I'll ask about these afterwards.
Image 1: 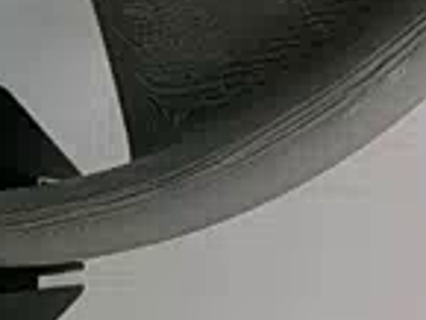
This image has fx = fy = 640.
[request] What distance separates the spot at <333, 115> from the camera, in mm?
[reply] Estimated at 105 mm.
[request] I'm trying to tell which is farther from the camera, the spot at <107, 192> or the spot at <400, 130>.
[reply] The spot at <400, 130>, it's more distant.
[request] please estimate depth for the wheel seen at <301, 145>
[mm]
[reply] Approximately 107 mm.
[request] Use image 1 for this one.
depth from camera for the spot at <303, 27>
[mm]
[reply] 127 mm or so.
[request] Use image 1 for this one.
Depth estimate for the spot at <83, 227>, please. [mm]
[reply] 119 mm from the camera.
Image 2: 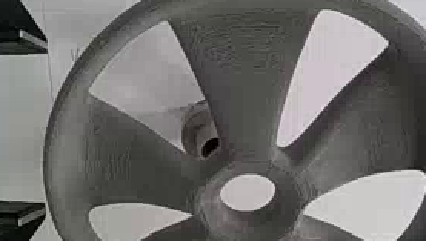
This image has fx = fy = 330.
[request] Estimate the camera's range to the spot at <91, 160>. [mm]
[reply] I'd say 244 mm.
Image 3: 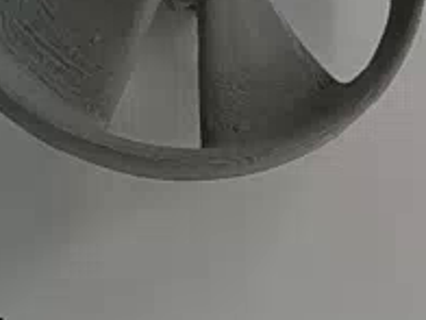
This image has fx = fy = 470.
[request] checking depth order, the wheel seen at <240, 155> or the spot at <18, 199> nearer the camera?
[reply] The wheel seen at <240, 155>, it seems.
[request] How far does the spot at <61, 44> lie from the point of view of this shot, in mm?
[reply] It's about 242 mm away.
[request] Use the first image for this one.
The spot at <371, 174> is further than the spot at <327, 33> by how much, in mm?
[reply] The spot at <371, 174> is farther by 225 mm.
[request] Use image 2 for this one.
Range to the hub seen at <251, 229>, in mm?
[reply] Roughly 253 mm from the viewpoint.
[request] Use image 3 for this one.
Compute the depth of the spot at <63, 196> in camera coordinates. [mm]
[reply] It's 335 mm away.
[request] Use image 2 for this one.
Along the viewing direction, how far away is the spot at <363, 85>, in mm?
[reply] Close to 232 mm.
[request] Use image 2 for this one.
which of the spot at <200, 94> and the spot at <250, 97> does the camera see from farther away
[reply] Probably the spot at <200, 94>.
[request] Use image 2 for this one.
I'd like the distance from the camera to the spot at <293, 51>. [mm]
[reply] Close to 206 mm.
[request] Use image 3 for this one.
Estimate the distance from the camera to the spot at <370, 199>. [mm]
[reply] I'd say 343 mm.
